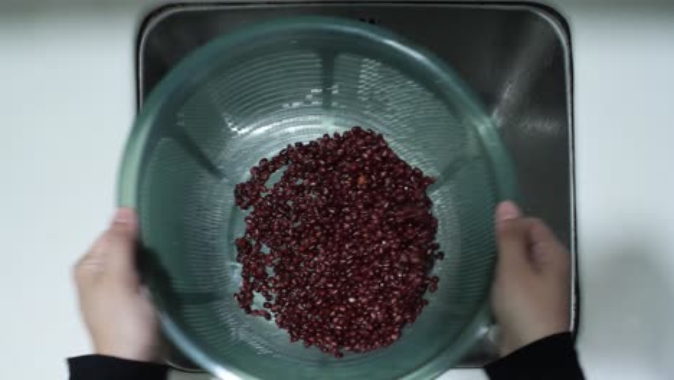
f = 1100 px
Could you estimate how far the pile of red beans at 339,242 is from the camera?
around 798 millimetres
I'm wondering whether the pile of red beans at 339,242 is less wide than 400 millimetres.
yes
